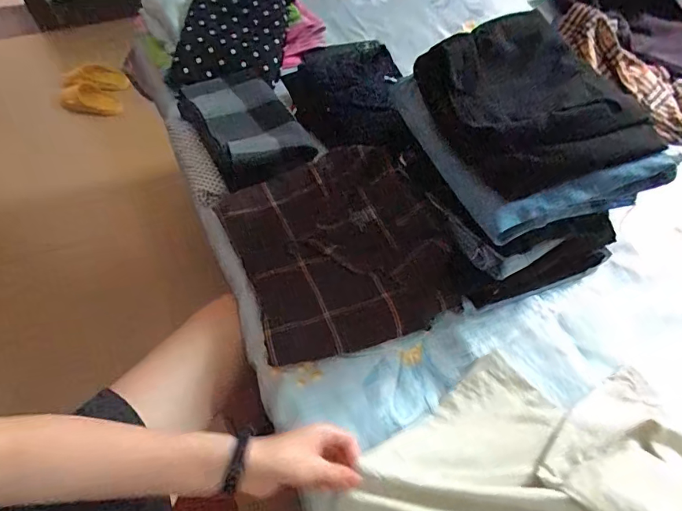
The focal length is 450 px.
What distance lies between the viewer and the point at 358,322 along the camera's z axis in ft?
1.880

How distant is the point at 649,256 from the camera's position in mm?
668

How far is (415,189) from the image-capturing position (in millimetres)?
631

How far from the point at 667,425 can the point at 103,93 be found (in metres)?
1.668

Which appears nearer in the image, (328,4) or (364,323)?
(364,323)

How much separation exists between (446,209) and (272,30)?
524 mm

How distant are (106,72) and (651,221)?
60.96 inches

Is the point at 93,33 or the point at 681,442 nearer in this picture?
the point at 681,442

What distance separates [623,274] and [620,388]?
18.9 cm

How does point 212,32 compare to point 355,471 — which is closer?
point 355,471

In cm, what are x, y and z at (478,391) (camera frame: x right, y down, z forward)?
(16.1, 16.0, 52.8)

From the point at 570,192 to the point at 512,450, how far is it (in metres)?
0.287

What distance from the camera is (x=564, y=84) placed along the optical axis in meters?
0.527

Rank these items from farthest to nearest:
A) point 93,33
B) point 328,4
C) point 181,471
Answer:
point 93,33 → point 328,4 → point 181,471

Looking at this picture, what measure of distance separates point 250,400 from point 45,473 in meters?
0.245

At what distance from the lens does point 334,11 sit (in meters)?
1.055

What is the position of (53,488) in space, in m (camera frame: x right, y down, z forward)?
(-0.231, 0.187, 0.362)

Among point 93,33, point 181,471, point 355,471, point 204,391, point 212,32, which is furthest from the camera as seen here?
point 93,33

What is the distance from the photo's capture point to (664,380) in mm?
543

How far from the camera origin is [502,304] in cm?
60.6

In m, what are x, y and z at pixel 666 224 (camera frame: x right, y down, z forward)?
(0.502, -0.048, 0.696)

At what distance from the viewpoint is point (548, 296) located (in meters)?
0.615

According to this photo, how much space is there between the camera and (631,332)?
588 millimetres
